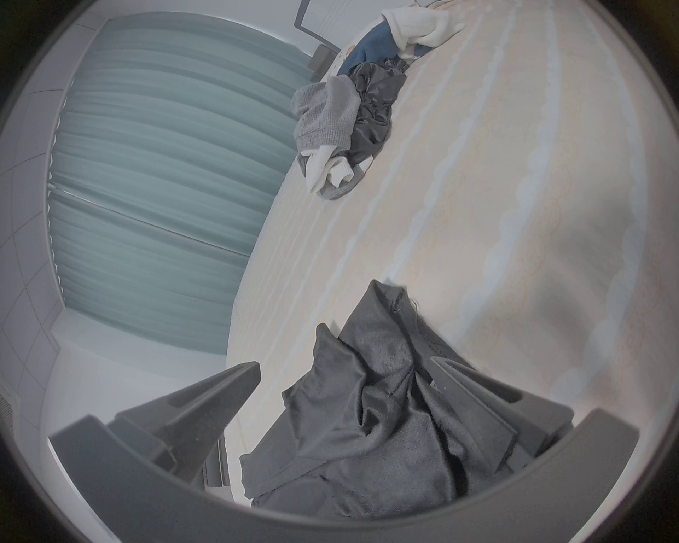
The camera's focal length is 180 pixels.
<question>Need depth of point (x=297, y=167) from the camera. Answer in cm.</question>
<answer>78.9 centimeters</answer>
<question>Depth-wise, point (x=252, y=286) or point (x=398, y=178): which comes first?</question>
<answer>Point (x=398, y=178)</answer>
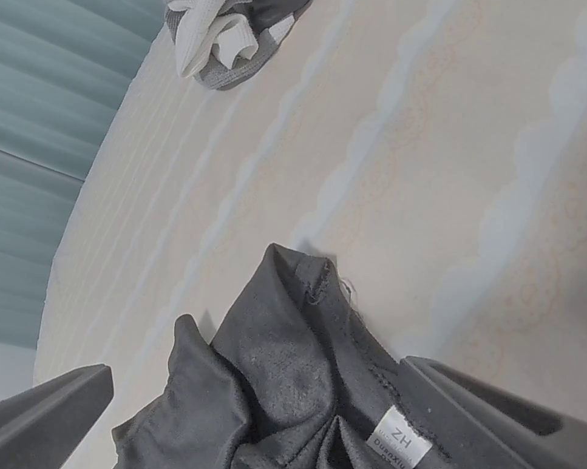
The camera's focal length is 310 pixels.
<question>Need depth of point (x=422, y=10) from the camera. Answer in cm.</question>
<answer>13.8 centimeters</answer>
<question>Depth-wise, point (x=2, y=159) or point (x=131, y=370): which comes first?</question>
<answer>Point (x=131, y=370)</answer>
